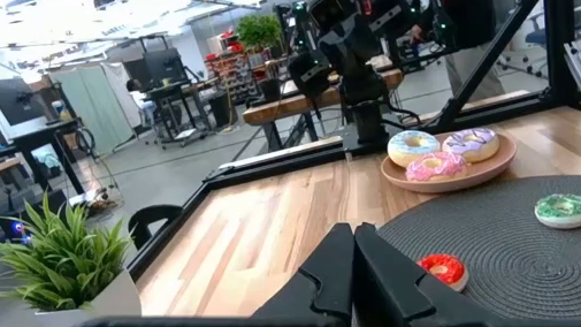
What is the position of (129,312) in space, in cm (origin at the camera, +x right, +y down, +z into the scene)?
(-17.8, 16.6, 42.0)

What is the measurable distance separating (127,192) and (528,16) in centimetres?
331.2

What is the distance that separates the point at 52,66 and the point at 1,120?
113.4 cm

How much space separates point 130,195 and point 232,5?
2.504 meters

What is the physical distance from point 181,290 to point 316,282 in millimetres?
465

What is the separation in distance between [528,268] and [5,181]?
3882mm

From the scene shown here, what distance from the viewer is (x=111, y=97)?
423.7cm

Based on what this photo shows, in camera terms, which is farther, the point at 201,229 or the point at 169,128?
the point at 169,128

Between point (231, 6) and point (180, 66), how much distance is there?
36.16 inches

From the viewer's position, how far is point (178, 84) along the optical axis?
14.542ft

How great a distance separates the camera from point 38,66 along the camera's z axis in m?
4.112

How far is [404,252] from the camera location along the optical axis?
0.404 m

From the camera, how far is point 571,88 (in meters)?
0.640

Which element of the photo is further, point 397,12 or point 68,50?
point 68,50

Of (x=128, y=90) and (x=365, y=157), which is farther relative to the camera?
(x=128, y=90)

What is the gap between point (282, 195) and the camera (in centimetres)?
68.6

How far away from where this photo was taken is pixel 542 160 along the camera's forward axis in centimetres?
49.7

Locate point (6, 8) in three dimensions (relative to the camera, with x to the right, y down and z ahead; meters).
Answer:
(-2.814, -1.534, 4.016)

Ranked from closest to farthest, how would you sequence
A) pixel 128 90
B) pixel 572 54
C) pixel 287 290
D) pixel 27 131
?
pixel 287 290 → pixel 572 54 → pixel 27 131 → pixel 128 90

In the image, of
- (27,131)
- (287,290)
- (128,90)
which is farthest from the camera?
(128,90)

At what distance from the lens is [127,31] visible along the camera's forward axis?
4.553 metres

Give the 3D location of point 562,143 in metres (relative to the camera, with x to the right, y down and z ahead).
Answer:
(0.409, -0.031, 0.526)

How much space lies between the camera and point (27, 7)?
4.098 meters
